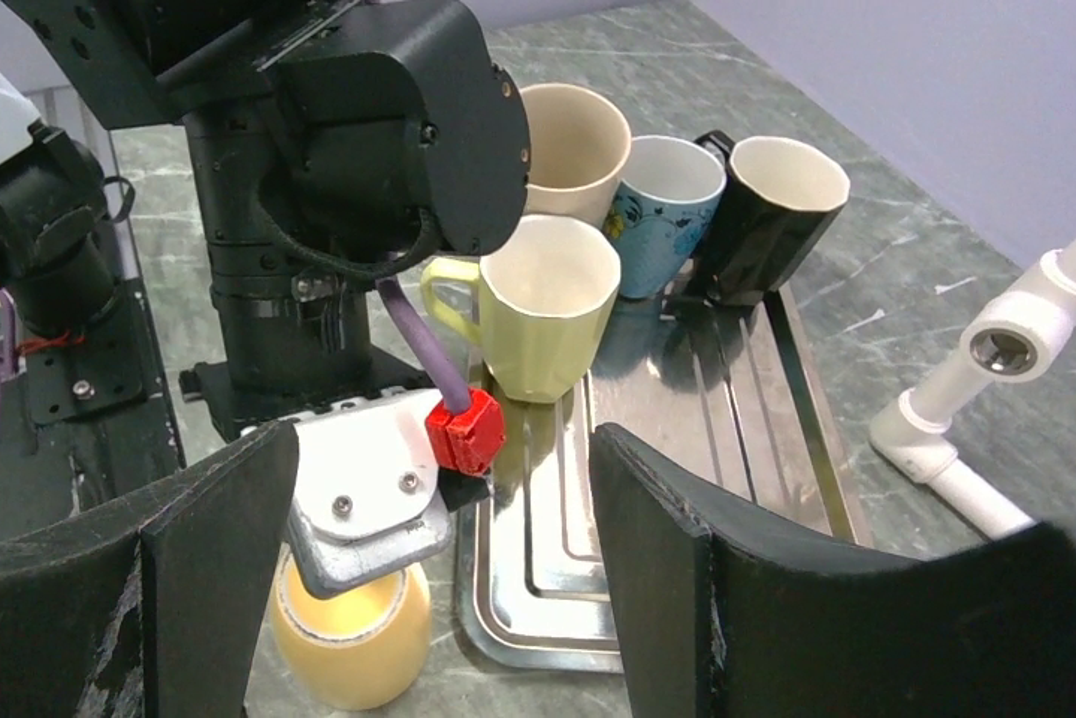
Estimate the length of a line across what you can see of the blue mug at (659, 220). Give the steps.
Real size ≈ 12.2 cm
Endpoints: (633, 298), (686, 141)
Size in pixels = √((686 − 633)² + (298 − 141)²) = 166 px
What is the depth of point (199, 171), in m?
0.22
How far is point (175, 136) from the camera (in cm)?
60.5
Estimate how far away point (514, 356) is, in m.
0.40
